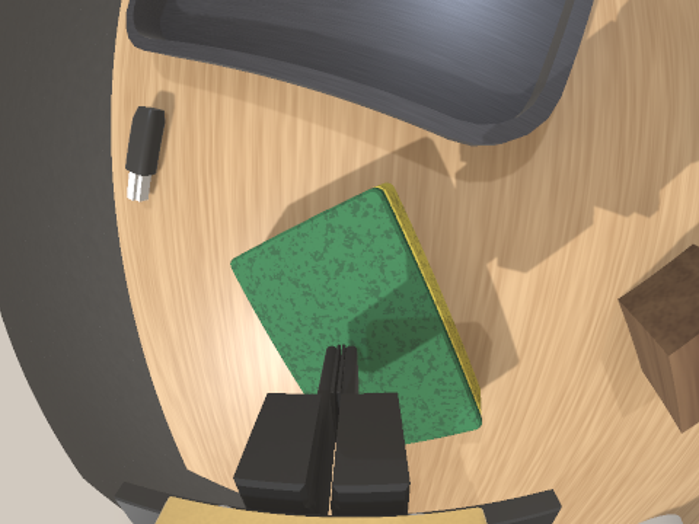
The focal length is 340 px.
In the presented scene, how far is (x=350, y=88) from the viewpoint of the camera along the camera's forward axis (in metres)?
0.100

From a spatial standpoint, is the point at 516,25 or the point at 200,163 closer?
the point at 516,25

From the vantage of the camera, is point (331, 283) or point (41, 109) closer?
point (331, 283)

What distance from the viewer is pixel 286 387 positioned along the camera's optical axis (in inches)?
6.95

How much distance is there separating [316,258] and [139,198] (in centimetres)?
11.2

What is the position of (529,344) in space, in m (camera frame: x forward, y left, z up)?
(0.131, -0.077, -0.035)

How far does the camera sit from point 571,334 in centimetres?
12.4

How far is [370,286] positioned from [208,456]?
0.223 meters

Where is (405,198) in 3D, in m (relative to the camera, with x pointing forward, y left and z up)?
(0.128, -0.021, 0.024)

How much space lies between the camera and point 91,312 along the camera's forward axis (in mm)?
1609

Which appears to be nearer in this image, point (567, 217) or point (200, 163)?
point (567, 217)

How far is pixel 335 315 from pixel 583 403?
12.9 cm

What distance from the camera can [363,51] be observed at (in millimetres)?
112

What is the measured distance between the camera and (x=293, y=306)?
12.7 cm

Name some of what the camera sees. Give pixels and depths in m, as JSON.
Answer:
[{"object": "sponge", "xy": [367, 307], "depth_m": 0.118}, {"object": "cube", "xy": [696, 332], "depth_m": 0.067}, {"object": "plug", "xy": [143, 150], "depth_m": 0.144}]

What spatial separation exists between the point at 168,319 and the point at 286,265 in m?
0.117

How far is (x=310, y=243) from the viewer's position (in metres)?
0.117

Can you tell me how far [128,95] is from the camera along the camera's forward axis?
15.2cm
